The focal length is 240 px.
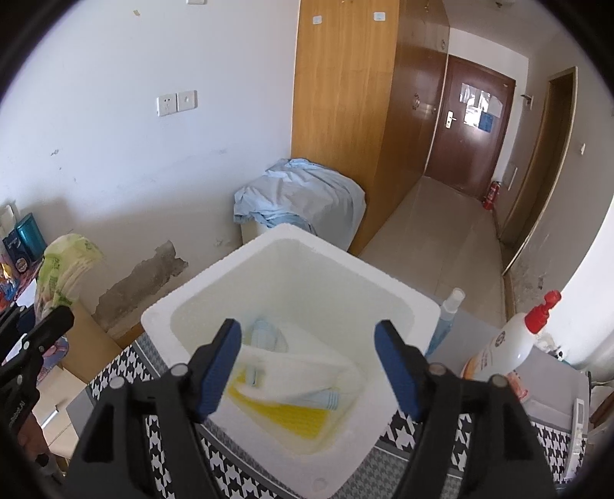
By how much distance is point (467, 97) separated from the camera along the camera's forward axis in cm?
204.4

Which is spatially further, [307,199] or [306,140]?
[306,140]

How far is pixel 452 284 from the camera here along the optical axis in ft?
4.82

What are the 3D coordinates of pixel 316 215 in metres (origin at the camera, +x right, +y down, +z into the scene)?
(0.041, -0.204, 1.040)

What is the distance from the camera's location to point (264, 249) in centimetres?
21.5

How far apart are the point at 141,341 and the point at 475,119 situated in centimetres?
380.3

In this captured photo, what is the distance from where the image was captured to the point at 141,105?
0.55m

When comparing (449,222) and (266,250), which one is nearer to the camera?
(266,250)

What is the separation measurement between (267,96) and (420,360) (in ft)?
4.40

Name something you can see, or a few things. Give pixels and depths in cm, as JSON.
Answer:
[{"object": "foam box", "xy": [349, 446], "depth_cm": 9.6}, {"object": "yellow cloth", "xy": [288, 414], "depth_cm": 21.3}, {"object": "white folded cloth", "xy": [302, 372], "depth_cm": 21.9}]

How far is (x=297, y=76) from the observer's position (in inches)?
41.90

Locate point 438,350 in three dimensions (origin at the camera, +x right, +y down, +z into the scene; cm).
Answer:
(20.5, 14.0, 30.6)

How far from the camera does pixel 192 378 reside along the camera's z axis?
0.07 metres

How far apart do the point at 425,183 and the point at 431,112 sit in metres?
1.08

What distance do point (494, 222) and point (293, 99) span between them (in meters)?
2.77

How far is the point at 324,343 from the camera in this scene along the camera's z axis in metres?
0.27

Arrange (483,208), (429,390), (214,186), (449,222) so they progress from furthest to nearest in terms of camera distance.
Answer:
(483,208), (449,222), (214,186), (429,390)

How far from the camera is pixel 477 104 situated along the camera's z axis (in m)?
2.02
